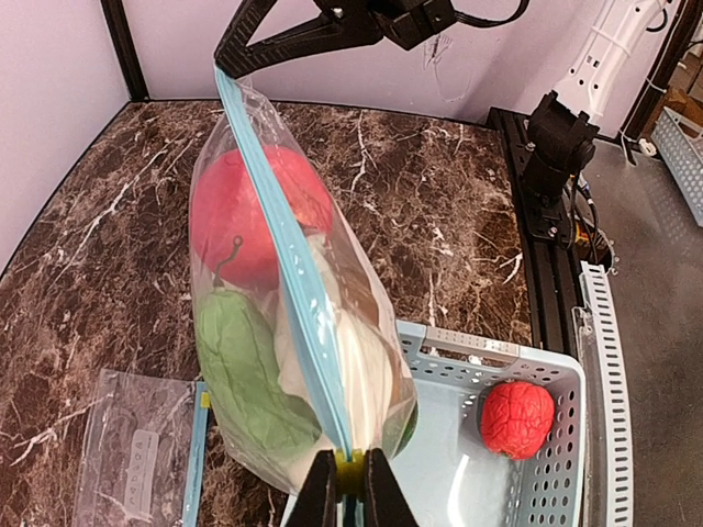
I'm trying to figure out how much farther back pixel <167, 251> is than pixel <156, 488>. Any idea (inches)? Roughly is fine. ~6 inches
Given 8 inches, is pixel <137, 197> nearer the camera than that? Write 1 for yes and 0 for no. 0
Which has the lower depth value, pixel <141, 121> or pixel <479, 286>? pixel <479, 286>
